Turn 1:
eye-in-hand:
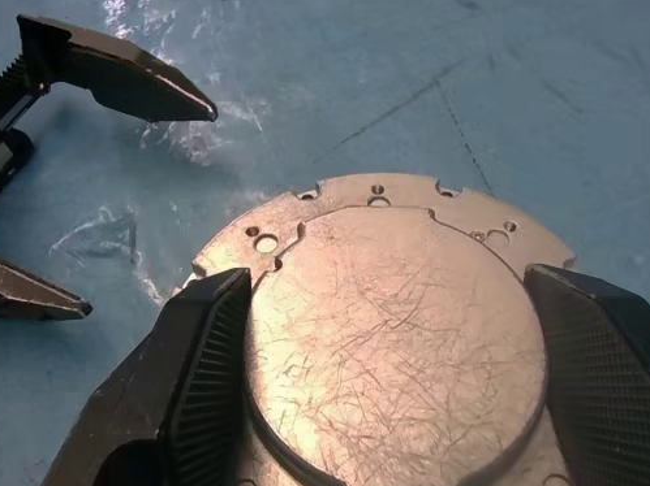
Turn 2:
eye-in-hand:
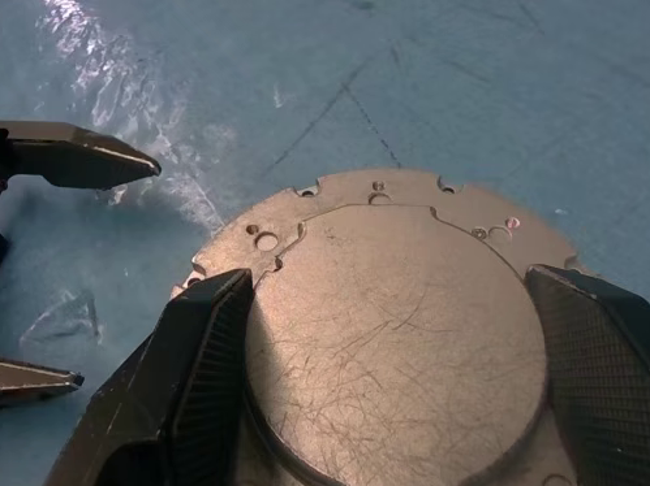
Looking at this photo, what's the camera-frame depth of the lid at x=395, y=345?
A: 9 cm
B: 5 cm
A
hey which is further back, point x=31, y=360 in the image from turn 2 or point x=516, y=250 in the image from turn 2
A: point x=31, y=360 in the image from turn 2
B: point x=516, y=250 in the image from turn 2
A
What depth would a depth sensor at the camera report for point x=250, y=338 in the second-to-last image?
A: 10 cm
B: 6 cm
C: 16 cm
A
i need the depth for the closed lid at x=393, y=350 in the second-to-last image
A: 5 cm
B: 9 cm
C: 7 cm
B
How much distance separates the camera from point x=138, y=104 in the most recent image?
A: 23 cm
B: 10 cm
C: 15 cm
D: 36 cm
A
